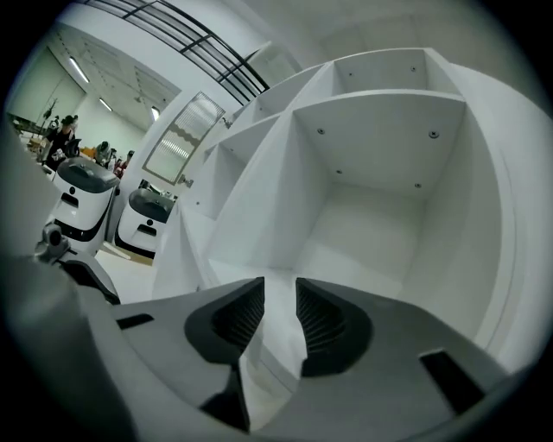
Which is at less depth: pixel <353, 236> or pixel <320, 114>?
pixel <320, 114>
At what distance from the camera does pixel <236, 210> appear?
0.195 meters
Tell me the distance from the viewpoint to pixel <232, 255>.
0.210 meters
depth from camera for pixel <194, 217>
0.418 meters
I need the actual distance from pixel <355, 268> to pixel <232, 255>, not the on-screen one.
0.270 meters
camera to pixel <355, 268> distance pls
0.267 meters
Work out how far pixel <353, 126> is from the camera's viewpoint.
0.171 meters
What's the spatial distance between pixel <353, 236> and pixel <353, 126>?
0.240 meters
